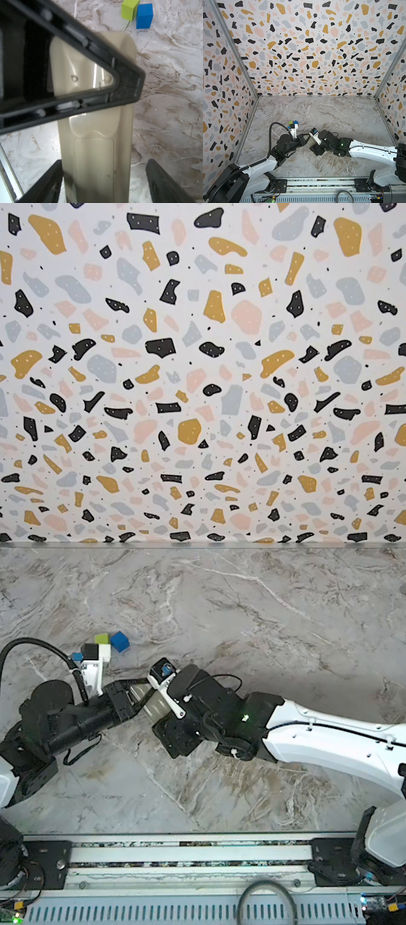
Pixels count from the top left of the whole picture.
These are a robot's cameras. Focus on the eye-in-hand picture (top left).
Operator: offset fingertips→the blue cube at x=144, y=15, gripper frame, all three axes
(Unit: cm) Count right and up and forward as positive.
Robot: [8.2, 12.7, 21.7]
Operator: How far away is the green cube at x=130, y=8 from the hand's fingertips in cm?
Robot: 28.2
